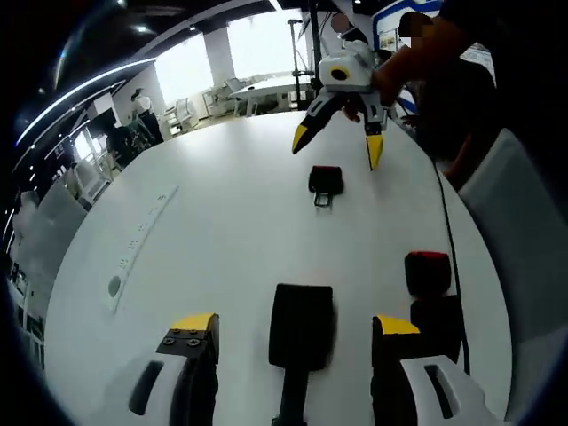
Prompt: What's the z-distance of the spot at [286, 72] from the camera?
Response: Roughly 313.4 cm.

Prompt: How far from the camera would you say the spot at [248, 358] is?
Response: Roughly 13.7 cm.

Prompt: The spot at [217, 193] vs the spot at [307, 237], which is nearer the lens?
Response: The spot at [307, 237].

